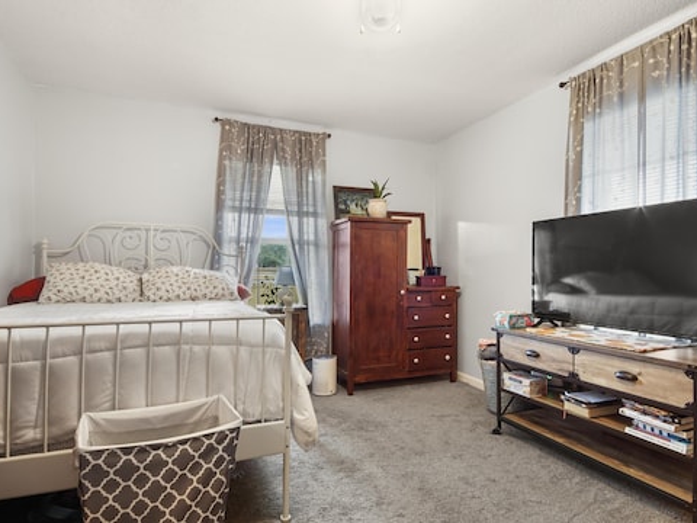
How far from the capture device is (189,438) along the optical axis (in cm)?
152

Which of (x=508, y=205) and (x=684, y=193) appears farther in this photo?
(x=508, y=205)

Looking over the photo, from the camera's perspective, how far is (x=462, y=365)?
13.8 feet

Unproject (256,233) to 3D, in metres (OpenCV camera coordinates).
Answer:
(-0.85, -0.26, 4.04)

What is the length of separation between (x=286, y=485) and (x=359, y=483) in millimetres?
523

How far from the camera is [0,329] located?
1576 millimetres

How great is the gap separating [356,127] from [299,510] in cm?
346

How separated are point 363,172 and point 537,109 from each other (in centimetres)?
181

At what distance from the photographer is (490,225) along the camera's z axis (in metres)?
3.85

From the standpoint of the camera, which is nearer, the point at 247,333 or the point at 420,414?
the point at 247,333

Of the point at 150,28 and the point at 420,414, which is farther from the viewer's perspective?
the point at 420,414

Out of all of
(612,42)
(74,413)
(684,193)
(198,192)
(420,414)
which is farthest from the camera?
(198,192)

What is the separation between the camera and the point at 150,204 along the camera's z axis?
12.6 feet

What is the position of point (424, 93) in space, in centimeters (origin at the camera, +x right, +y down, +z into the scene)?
(63, -137, 347)

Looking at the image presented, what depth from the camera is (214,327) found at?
1917mm

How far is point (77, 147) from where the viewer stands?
3.65m

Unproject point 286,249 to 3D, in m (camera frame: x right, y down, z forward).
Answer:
(-0.60, -0.12, 4.27)

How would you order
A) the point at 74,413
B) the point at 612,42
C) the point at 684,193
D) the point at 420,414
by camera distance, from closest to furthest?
the point at 74,413
the point at 684,193
the point at 612,42
the point at 420,414

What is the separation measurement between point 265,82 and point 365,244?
1.55 m

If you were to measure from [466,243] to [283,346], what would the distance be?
9.01 feet

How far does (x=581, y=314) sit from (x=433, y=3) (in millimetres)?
1945

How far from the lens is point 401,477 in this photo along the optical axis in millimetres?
2232

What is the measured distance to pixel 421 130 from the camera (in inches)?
172
